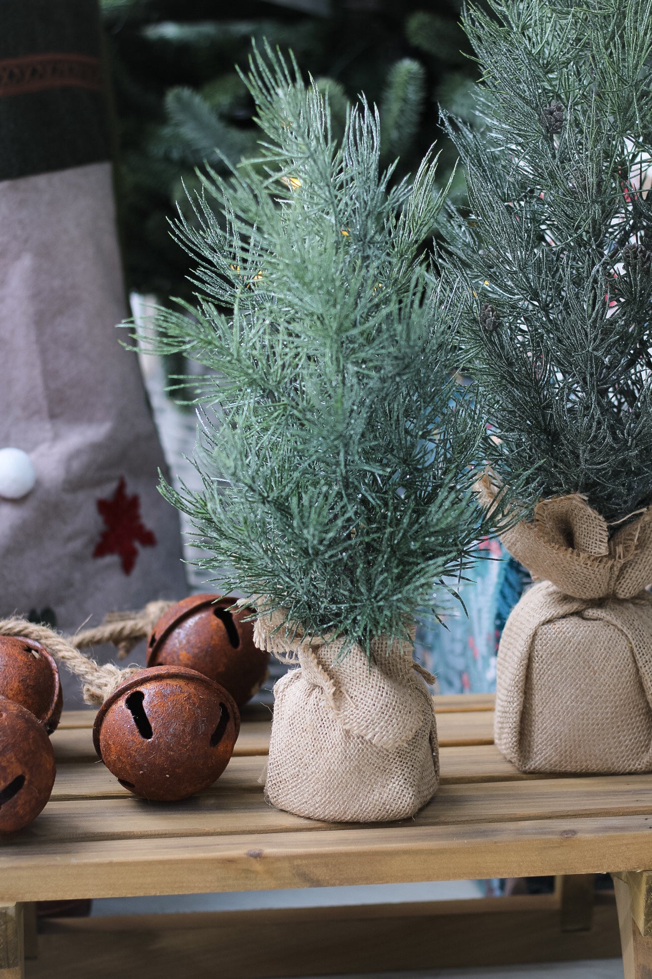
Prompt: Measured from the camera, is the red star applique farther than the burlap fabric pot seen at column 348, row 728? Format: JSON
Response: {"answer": true}

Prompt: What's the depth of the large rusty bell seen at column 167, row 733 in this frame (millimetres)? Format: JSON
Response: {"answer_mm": 717}

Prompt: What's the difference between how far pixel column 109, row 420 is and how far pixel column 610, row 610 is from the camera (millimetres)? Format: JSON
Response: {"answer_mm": 311}

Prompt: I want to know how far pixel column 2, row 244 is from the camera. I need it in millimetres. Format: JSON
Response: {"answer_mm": 1032}

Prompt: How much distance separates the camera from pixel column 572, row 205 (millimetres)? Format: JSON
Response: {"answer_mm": 720}

